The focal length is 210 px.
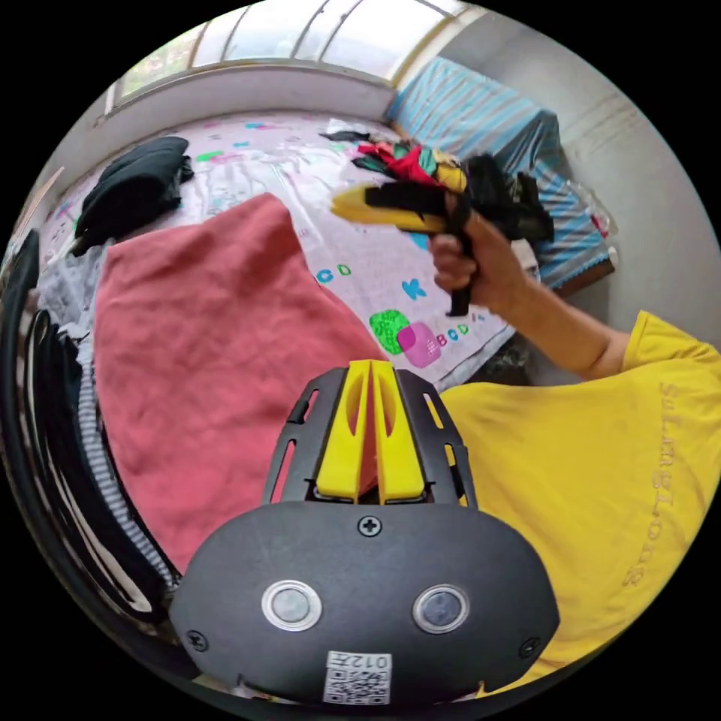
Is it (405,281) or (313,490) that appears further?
(405,281)

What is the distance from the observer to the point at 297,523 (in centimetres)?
4.6

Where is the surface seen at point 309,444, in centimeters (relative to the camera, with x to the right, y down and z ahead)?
(-2.0, 2.9, 7.5)

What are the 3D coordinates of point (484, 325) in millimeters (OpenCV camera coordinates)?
(481, -164, 755)

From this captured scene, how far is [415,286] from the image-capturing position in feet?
2.163

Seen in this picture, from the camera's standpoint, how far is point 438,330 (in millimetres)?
639

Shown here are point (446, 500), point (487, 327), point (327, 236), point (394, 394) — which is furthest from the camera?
point (487, 327)

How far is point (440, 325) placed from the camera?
2.131 feet

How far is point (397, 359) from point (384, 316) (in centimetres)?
12.6

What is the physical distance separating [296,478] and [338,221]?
768mm

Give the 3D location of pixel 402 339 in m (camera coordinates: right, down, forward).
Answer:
(0.109, -0.074, 0.574)

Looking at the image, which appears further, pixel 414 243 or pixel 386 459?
pixel 414 243

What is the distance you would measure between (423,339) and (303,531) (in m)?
0.605

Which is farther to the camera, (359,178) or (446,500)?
(359,178)

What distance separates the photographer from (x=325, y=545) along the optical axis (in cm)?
4.2

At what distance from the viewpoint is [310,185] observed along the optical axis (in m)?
0.636

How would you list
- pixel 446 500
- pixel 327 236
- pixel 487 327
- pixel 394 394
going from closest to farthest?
pixel 446 500, pixel 394 394, pixel 327 236, pixel 487 327

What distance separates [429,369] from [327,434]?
54.0 centimetres

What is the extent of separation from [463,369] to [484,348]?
0.537 ft

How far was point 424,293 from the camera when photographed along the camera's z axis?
0.667 meters

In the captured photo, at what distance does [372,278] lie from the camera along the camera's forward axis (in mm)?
598

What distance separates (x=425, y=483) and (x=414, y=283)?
693mm

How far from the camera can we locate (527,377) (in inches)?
72.64
